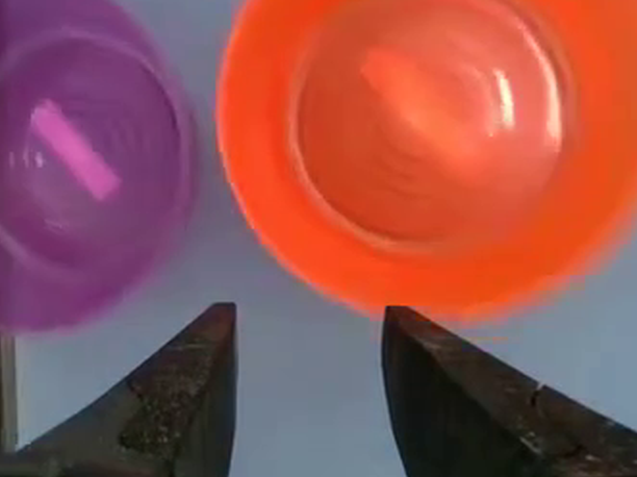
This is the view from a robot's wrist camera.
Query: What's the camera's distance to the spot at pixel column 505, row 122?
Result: about 21cm
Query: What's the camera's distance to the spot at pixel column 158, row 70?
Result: about 22cm
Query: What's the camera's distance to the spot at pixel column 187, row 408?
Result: about 7cm
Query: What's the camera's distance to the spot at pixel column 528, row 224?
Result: about 21cm
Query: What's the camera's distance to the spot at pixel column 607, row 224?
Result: about 19cm
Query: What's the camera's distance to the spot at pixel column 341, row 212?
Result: about 22cm
